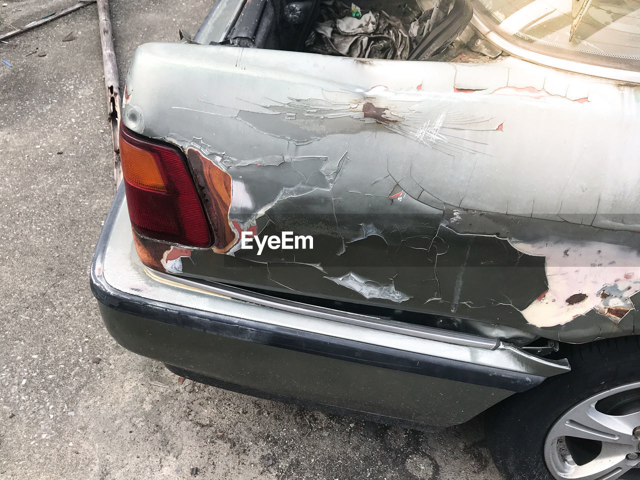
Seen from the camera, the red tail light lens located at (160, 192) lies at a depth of 1.3 m.
